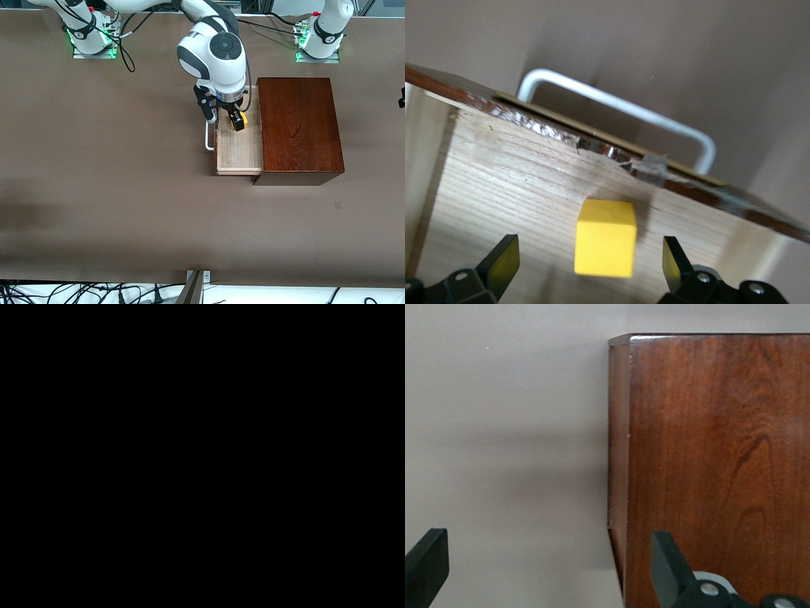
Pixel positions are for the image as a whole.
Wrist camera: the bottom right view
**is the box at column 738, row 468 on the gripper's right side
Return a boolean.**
True

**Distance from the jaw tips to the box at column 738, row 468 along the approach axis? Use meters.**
0.231 m.

